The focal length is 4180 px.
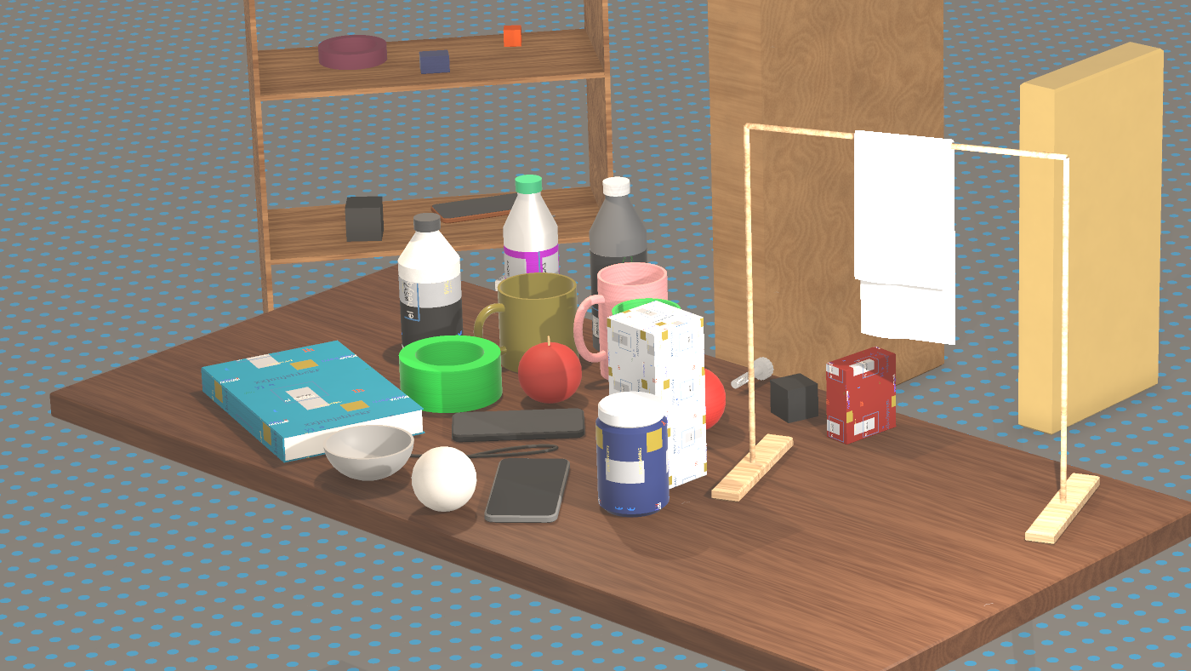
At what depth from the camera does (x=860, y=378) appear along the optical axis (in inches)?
173.74

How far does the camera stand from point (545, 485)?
4326mm

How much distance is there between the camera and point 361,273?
7031mm

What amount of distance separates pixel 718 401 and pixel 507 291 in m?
0.35

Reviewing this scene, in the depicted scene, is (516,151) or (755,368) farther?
(516,151)

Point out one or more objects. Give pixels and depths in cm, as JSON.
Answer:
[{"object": "phone", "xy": [527, 490], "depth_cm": 431.5}, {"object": "bottle", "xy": [429, 283], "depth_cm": 464.8}]

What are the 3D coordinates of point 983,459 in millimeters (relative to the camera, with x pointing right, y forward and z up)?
(405, 4378, -130)

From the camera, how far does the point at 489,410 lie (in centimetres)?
455.1

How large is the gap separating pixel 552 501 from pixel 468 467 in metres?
0.09

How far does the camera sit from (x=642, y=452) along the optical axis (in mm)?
4233

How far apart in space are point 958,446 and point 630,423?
0.40 meters

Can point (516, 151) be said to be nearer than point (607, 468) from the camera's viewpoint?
No

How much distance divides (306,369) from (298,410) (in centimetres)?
12.1

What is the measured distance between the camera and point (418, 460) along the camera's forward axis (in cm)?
427.7

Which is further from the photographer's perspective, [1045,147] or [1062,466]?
[1045,147]

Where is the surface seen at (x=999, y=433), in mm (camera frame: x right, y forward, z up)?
(606, 6281, -148)

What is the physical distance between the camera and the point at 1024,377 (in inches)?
246.84

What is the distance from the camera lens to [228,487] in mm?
6179
